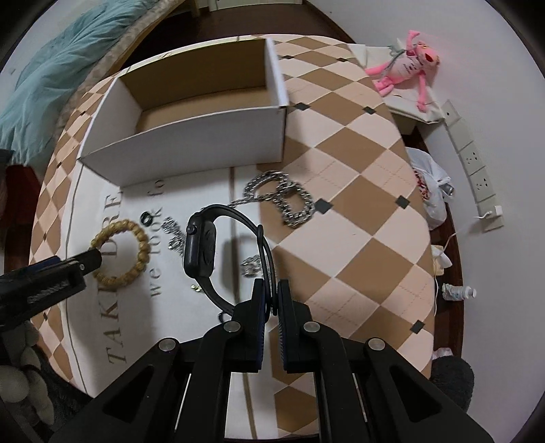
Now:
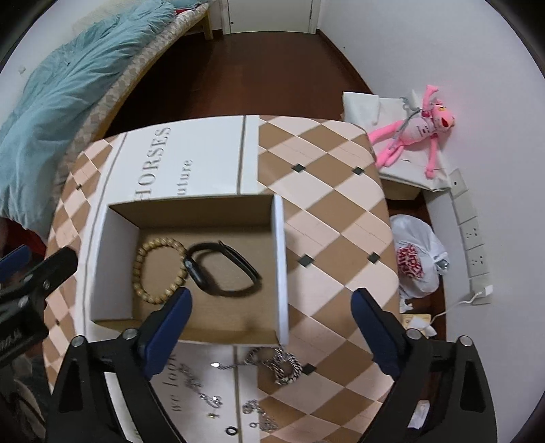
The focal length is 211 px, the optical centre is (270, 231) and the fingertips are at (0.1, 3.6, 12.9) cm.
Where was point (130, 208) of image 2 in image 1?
[136, 78]
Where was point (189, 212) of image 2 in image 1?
[188, 77]
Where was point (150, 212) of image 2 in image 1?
[151, 83]
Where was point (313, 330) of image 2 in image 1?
[320, 160]
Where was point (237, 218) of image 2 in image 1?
[233, 77]
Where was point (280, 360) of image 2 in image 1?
[286, 193]
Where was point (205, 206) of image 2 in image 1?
[204, 61]
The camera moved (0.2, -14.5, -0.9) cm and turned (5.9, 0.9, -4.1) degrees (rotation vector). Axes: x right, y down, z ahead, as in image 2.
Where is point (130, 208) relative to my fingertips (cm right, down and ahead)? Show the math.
Match in image 1: (136, 78)
Lens distortion: too large to triangulate
Depth by eye ≈ 17.7 cm
Right of the camera ≈ -14.1 cm
Down from the camera ≈ -2.4 cm
From the fingertips = (right, down, depth) - fingertips = (-14.1, -2.4, 17.7) - (0.1, 3.6, 12.9) = (-14.2, -6.0, 4.8) cm
Would closing now pinch that exact spot? no
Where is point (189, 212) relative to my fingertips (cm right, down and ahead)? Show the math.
Match in image 1: (188, 77)
Lens distortion: too large to triangulate
Depth by eye ≈ 19.3 cm
Right of the camera ≈ -7.9 cm
Down from the camera ≈ -1.9 cm
From the fingertips = (right, down, depth) - fingertips = (-7.9, -1.9, 19.3) - (0.1, 3.6, 12.9) = (-8.0, -5.5, 6.4) cm
Would closing now pinch that exact spot? no
